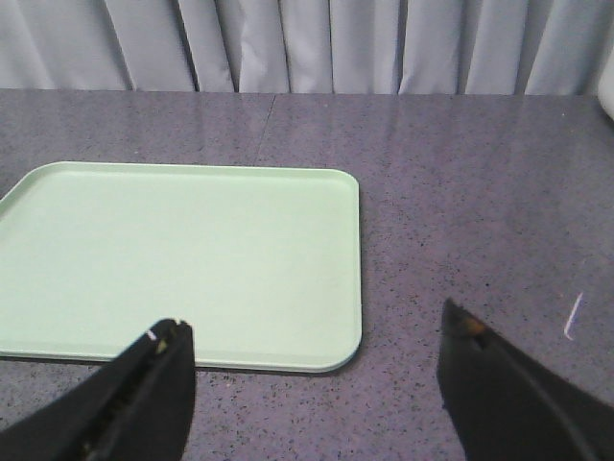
Query: The point at 464,285 and the point at 546,16: distance, in m? A rough figure will do.
Result: ~0.46 m
Query: need distance the point at 594,419 to the point at 40,165
Answer in m. A rough figure will do.
Result: ~0.63 m
Query: Tell me the distance from the camera to the point at 464,285. Answer in m. A rough figure will do.
Result: ~0.41 m
